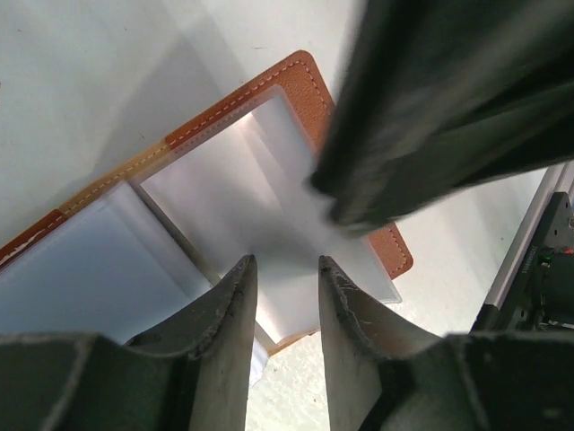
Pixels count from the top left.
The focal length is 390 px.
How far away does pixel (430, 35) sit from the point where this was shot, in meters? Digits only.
0.055
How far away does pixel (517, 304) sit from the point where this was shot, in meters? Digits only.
0.316
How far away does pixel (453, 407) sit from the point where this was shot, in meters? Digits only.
0.033
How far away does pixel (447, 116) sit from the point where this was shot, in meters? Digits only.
0.060
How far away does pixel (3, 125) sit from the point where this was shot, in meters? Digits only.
0.117
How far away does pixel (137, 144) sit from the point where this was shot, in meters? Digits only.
0.141
